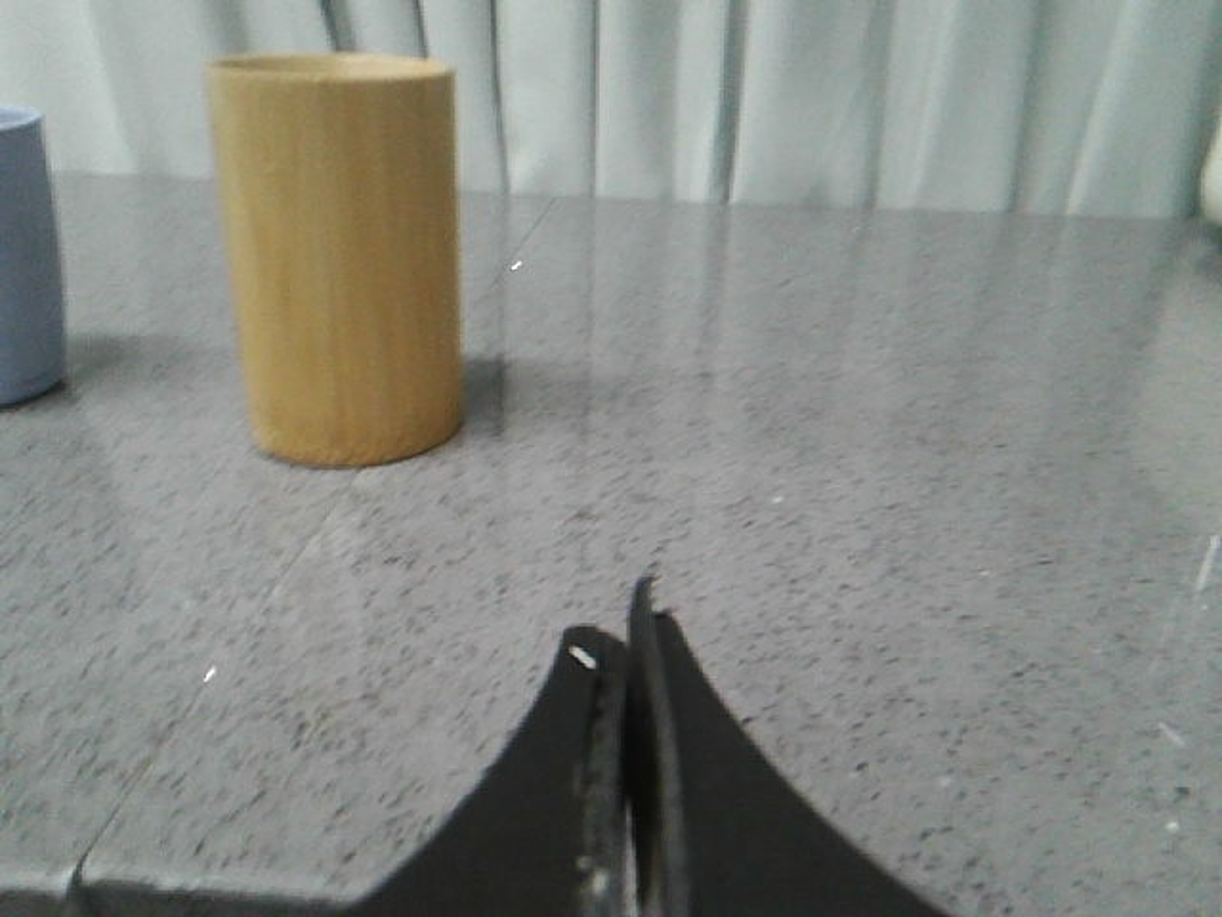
A ruler laid along the cylinder would read about 15.3cm.
The true width of the cylinder is 7.7cm.
Measured from the camera, the blue cup is 36.2cm away.
Measured in 3D, the distance from the blue cup seen at (29, 253) to the cylinder seen at (337, 256) is 14.5cm.
